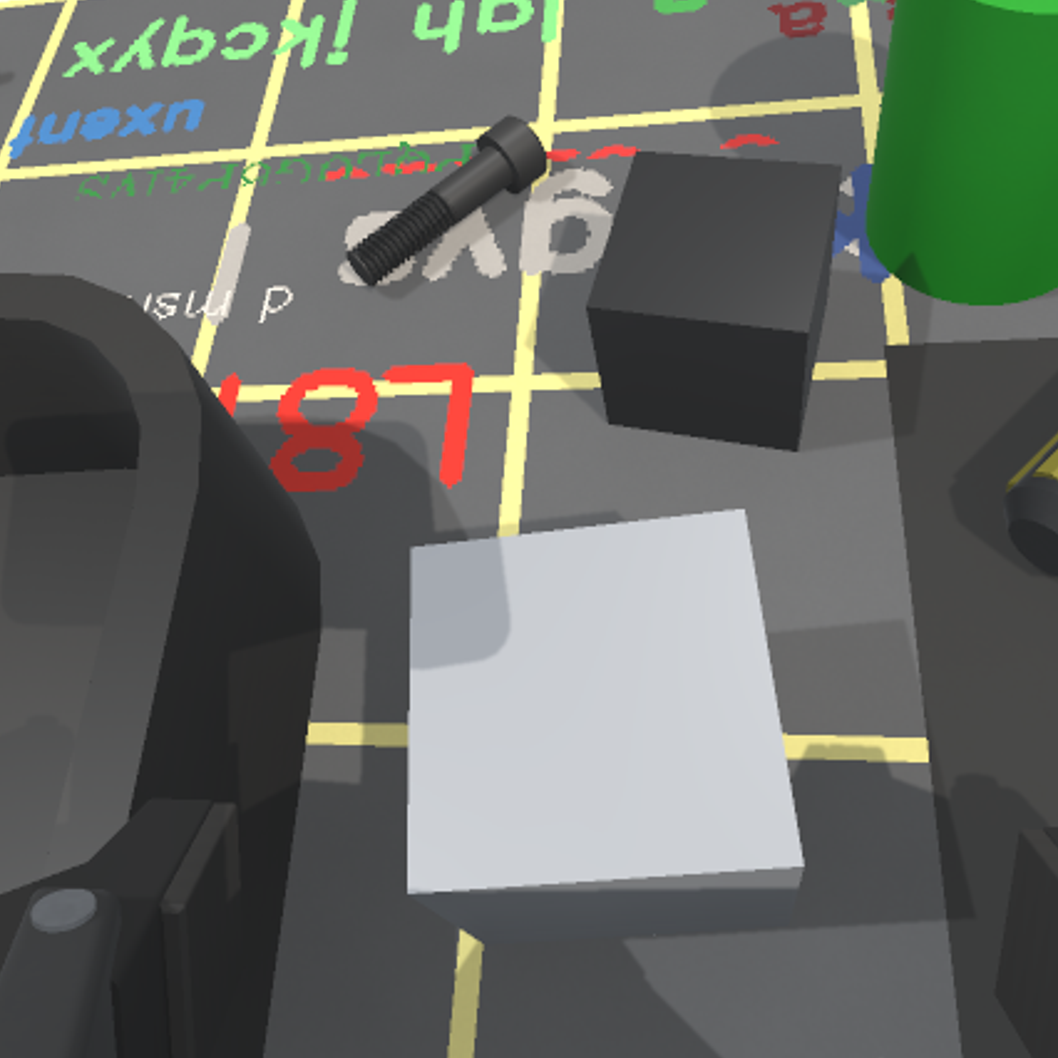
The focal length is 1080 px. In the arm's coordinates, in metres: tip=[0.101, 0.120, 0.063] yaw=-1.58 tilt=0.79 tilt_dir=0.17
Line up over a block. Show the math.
Block: pixel (597, 736)
Where the gripper would land, going straight down: (646, 945)
Gap right in the picture ~ -0.002 m
Gap up in the picture ~ 0.015 m
Picture right, in the arm's axes = (cos(yaw), sin(yaw)) = (cos(-1.58), sin(-1.58)) = (-0.009, -1.000)
Picture up, in the arm's axes = (-sin(yaw), cos(yaw)) = (1.000, -0.009)
Move = gap right * picture right + gap up * picture up = -0.002 * (-0.009, -1.000) + 0.015 * (1.000, -0.009) = (0.015, 0.002) m
New position = tip + move = (0.101, 0.120) + (0.015, 0.002) = (0.116, 0.122) m
Distance to move = sqrt(0.015**2 + 0.002**2) = 0.015 m
Already lined up (within 0.02 m)? 0.015 < 0.02, so yes
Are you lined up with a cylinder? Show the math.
Cylinder: pixel (1024, 75)
Where the gripper would land, going straight down: (646, 945)
Gap right in the picture ~ 0.052 m
Gap up in the picture ~ 0.094 m
Picture right, in the arm's axes = (cos(yaw), sin(yaw)) = (cos(-1.58), sin(-1.58)) = (-0.009, -1.000)
Picture up, in the arm's axes = (-sin(yaw), cos(yaw)) = (1.000, -0.009)
Move = gap right * picture right + gap up * picture up = 0.052 * (-0.009, -1.000) + 0.094 * (1.000, -0.009) = (0.094, -0.053) m
New position = tip + move = (0.101, 0.120) + (0.094, -0.053) = (0.195, 0.067) m
Distance to move = sqrt(0.094**2 + (-0.053)**2) = 0.108 m
Lined up (within 0.02 m)? 0.108 >= 0.02, so no
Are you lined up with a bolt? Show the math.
Bolt: pixel (453, 199)
Where the gripper would land, going straight down: (646, 945)
Gap right in the picture ~ -0.030 m
Gap up in the picture ~ 0.121 m
Picture right, in the arm's axes = (cos(yaw), sin(yaw)) = (cos(-1.58), sin(-1.58)) = (-0.009, -1.000)
Picture up, in the arm's axes = (-sin(yaw), cos(yaw)) = (1.000, -0.009)
Move = gap right * picture right + gap up * picture up = -0.030 * (-0.009, -1.000) + 0.121 * (1.000, -0.009) = (0.121, 0.029) m
New position = tip + move = (0.101, 0.120) + (0.121, 0.029) = (0.222, 0.149) m
Distance to move = sqrt(0.121**2 + 0.029**2) = 0.124 m
Lined up (within 0.02 m)? 0.124 >= 0.02, so no
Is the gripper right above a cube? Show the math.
Cube: pixel (714, 296)
Where the gripper would land, going straight down: (646, 945)
Gap right in the picture ~ 0.013 m
Gap up in the picture ~ 0.077 m
Picture right, in the arm's axes = (cos(yaw), sin(yaw)) = (cos(-1.58), sin(-1.58)) = (-0.009, -1.000)
Picture up, in the arm's axes = (-sin(yaw), cos(yaw)) = (1.000, -0.009)
Move = gap right * picture right + gap up * picture up = 0.013 * (-0.009, -1.000) + 0.077 * (1.000, -0.009) = (0.077, -0.014) m
New position = tip + move = (0.101, 0.120) + (0.077, -0.014) = (0.178, 0.106) m
Distance to move = sqrt(0.077**2 + (-0.014)**2) = 0.078 m
Lined up (within 0.02 m)? 0.078 >= 0.02, so no
